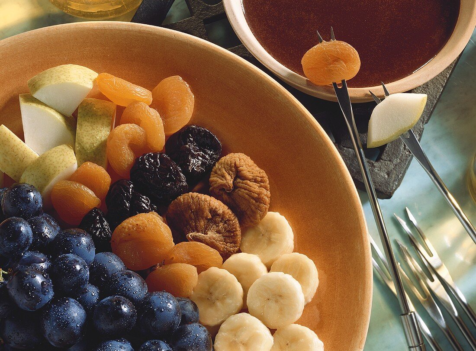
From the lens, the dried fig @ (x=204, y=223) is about 0.384 m away.
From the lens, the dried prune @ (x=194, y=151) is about 0.403 m away.
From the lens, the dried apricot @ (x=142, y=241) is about 0.364 m away.
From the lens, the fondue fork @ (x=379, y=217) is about 0.390 m away.
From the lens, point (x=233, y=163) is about 0.398 m away.
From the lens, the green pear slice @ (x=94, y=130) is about 0.396 m away.
